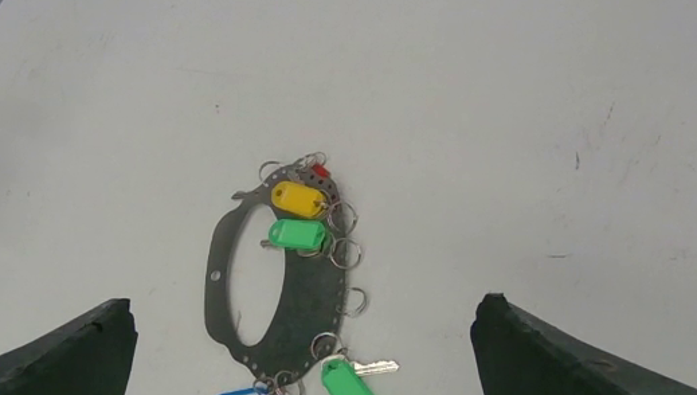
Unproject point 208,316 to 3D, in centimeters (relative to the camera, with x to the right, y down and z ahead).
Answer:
(-11.0, 9.3, 44.2)

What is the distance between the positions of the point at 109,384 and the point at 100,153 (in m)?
0.511

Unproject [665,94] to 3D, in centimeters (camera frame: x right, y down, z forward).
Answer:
(20.7, -6.6, 39.9)

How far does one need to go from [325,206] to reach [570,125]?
0.592 feet

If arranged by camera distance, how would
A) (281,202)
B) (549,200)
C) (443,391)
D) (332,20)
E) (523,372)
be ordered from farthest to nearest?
(332,20) > (281,202) > (549,200) > (443,391) > (523,372)

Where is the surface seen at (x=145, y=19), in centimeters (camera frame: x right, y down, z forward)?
(-23.3, -20.3, 66.4)

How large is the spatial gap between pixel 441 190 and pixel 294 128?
148 millimetres

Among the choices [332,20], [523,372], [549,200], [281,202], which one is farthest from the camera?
[332,20]

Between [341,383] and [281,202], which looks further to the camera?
[281,202]

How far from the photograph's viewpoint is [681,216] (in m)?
0.358

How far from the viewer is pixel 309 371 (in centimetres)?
39.4

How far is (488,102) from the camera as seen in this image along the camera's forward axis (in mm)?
446

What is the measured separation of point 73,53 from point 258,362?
48.5 cm

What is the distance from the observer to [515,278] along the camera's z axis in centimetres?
37.6

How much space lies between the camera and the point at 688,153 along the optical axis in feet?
1.231

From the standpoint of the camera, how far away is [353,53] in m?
0.519

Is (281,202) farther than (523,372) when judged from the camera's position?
Yes

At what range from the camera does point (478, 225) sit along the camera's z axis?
0.401 m

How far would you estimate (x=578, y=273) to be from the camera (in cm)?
36.3

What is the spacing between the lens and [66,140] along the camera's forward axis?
0.616 metres

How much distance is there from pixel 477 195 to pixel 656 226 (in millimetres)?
110

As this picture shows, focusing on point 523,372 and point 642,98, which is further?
point 642,98

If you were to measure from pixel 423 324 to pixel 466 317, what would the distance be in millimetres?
28
